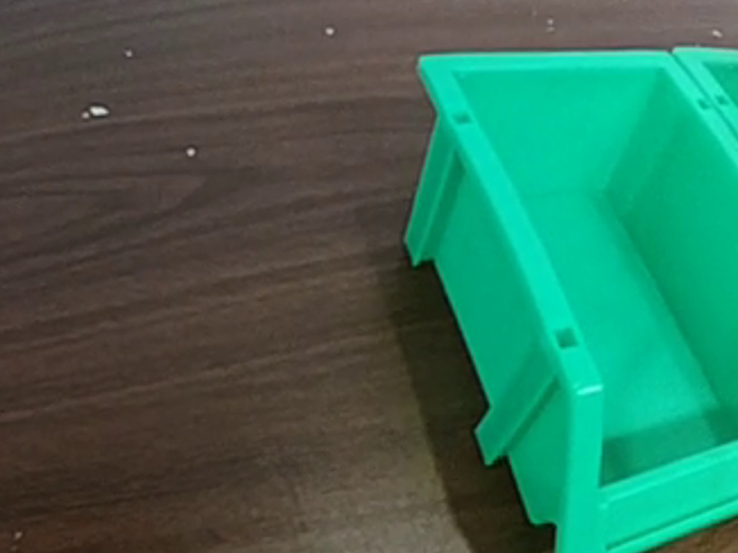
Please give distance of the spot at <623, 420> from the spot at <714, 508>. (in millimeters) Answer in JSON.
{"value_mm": 60}
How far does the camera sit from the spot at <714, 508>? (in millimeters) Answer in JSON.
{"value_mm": 229}
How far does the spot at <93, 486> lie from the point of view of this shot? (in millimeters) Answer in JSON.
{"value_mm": 238}
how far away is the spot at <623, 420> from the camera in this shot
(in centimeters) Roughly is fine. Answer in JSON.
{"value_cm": 28}
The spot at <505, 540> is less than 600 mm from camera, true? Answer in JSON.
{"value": true}
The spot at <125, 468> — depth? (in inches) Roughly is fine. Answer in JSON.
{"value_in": 10}
